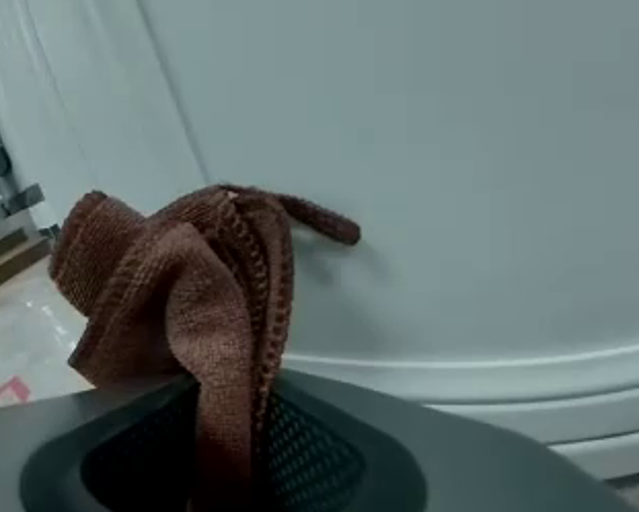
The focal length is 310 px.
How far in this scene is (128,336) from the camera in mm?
82

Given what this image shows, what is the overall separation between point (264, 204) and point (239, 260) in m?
0.018

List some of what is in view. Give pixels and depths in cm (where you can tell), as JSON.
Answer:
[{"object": "cloth", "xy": [192, 297], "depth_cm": 8.1}, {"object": "white door panel", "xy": [492, 48]}]

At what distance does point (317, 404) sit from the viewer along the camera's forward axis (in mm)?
83

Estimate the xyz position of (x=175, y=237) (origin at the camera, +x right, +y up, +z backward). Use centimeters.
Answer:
(-3.9, 0.5, -7.9)

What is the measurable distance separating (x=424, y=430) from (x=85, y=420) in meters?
0.079

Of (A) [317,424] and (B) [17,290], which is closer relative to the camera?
(A) [317,424]

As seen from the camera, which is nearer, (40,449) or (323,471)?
(40,449)

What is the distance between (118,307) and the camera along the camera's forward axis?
3.11 inches

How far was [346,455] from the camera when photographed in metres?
0.070

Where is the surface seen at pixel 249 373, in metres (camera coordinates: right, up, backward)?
(-0.019, -0.034, -0.086)

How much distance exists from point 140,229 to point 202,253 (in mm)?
22

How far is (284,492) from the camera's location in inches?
3.37

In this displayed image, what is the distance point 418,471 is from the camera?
0.198 ft

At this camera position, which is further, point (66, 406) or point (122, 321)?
point (122, 321)

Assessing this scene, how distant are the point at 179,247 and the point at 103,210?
28 mm

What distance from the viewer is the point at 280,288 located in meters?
0.089

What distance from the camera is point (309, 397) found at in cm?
8.6
